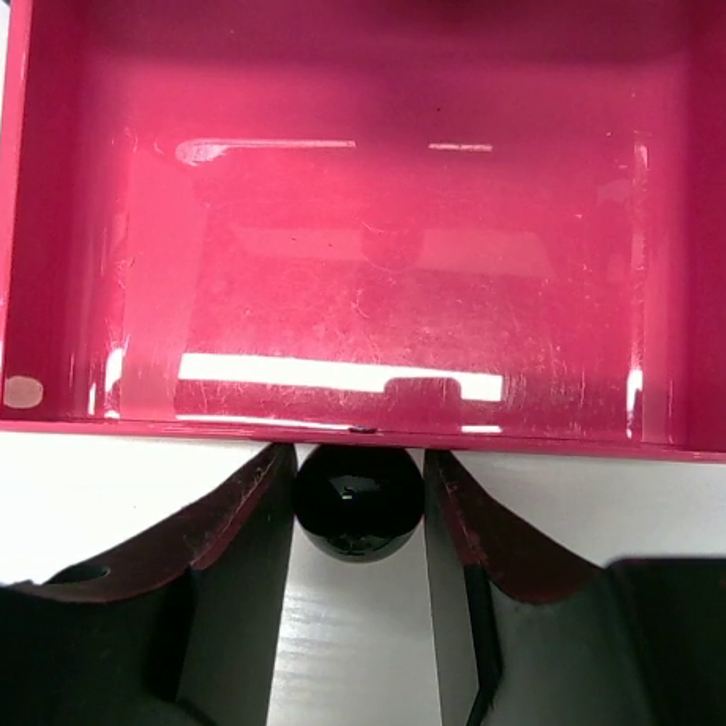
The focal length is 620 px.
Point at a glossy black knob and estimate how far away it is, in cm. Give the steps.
Position in the image: (355, 496)
Opposite edges: (358, 447), (358, 561)
Span in pixels = 561 − 447 = 114 px
Real span ≈ 2.6 cm
Distance from the camera = focal length × real span / span in pixels = 620 × 2.6 / 114 = 14.1 cm
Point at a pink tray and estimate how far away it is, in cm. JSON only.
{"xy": [458, 224], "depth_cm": 17.7}
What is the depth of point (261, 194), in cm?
18.1
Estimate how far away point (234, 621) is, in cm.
8.8
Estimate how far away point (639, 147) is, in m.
0.175
